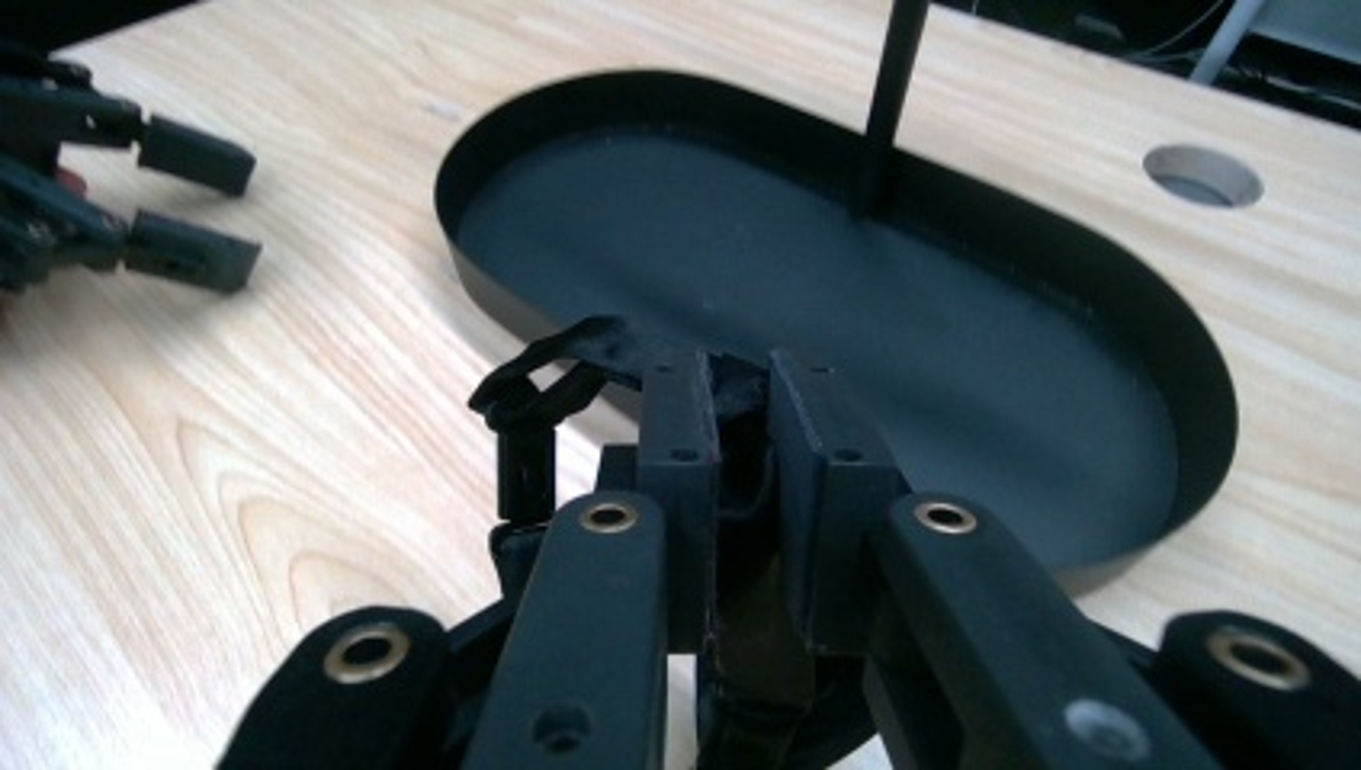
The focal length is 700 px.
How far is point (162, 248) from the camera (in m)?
0.25
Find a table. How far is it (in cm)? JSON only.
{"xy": [197, 200], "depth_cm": 31.7}
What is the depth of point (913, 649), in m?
0.07
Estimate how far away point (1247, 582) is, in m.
0.20
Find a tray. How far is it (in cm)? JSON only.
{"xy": [1198, 376], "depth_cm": 21.8}
